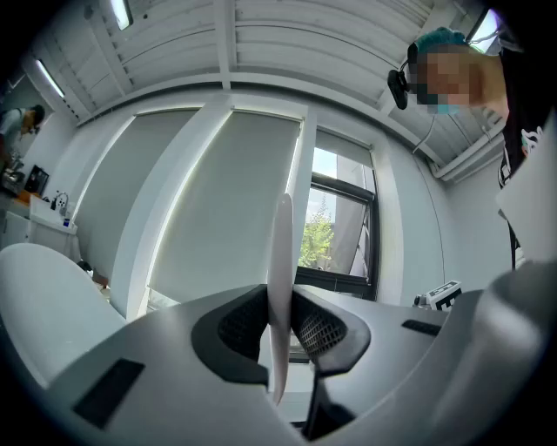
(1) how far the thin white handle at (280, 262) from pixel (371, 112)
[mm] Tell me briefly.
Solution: Roughly 1850mm in a straight line.
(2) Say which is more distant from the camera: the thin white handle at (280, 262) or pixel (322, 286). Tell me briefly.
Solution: Pixel (322, 286).
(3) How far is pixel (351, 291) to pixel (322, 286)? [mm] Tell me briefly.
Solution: Straight line: 264mm.
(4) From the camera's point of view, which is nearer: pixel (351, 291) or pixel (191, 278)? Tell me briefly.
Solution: The closer one is pixel (191, 278).
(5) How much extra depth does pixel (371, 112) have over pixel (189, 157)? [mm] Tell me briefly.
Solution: 164mm, approximately.
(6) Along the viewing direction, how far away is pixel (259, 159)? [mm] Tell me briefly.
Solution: Around 1007mm.
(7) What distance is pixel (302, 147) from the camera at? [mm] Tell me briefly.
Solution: It's about 844mm away.
